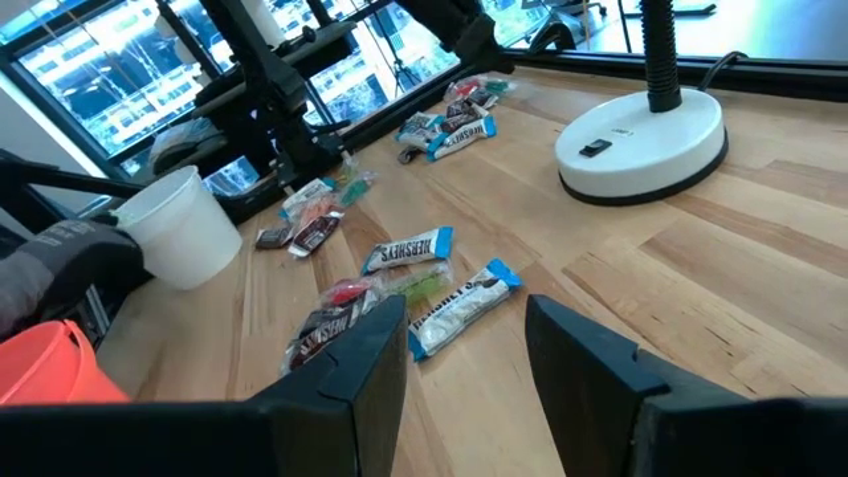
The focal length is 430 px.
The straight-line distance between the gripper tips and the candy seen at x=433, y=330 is 0.187 m.
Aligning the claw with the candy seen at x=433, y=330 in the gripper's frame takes 0.009 m left and 0.104 m down.
